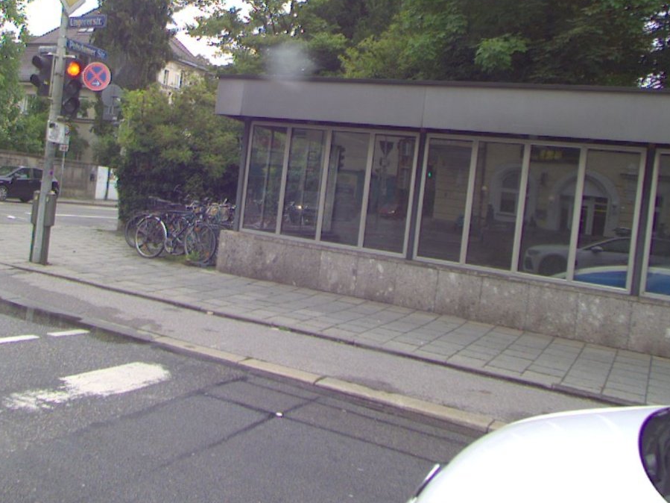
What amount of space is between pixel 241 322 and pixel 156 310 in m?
1.00

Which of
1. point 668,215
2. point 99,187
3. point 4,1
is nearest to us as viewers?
point 668,215

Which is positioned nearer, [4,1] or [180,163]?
[180,163]

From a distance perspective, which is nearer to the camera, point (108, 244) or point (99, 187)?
point (108, 244)

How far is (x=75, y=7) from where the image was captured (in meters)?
10.5

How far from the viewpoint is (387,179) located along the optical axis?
1494cm

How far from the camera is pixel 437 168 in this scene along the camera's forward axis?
47.6 feet

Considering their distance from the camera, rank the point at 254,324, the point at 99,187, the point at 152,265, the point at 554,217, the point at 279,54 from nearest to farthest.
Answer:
the point at 254,324 < the point at 152,265 < the point at 554,217 < the point at 279,54 < the point at 99,187

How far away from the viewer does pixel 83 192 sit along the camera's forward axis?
125ft

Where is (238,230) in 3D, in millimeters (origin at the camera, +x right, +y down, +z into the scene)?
(-1601, -334, 11988)

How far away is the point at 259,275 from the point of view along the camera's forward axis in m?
11.6

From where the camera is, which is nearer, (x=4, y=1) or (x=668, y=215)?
(x=668, y=215)

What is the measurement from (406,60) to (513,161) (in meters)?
2.69

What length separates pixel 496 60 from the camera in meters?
11.5

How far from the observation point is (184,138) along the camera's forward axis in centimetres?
1704

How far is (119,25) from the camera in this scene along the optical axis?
44.6 metres

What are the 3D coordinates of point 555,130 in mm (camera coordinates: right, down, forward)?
(2655, -1432, 9353)

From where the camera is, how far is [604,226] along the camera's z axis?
13445 mm

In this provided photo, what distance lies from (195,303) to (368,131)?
3814 mm

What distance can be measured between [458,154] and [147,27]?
36.5 metres

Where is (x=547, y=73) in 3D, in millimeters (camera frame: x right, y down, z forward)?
(3195, -2628, 11610)

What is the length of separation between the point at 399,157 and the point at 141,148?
6.29 meters

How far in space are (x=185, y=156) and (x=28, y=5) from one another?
20.4 metres
